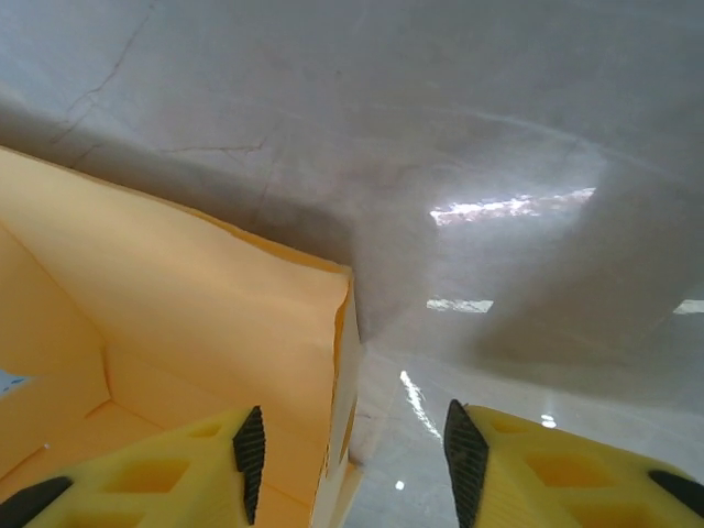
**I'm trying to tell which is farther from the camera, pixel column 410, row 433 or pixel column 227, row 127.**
The more distant is pixel column 410, row 433.

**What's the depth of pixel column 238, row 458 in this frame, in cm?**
Looks like 7.3 centimeters.

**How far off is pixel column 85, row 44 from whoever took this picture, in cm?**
That's 7.5 centimeters.

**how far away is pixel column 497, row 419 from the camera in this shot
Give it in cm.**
It's about 8.0 centimeters away.

